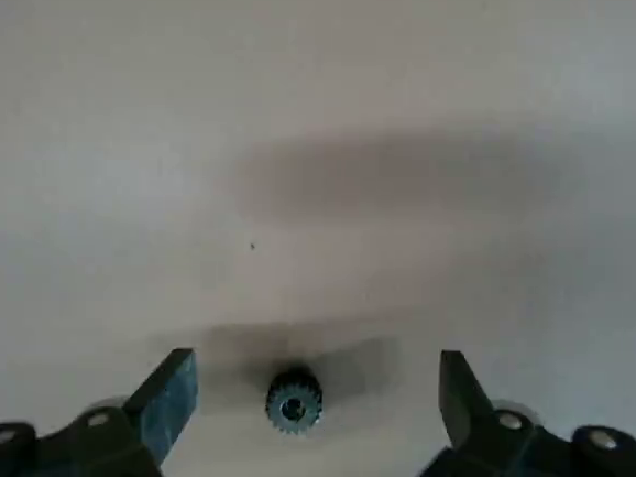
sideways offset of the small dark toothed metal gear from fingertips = 1cm left.
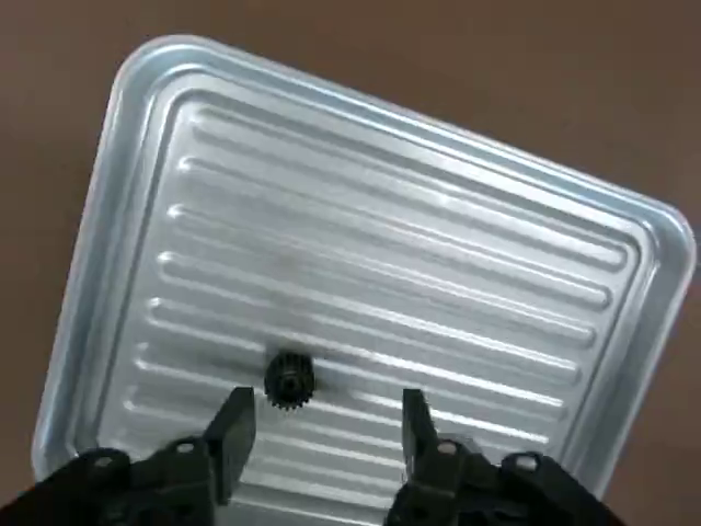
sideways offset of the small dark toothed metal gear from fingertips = 2cm left.
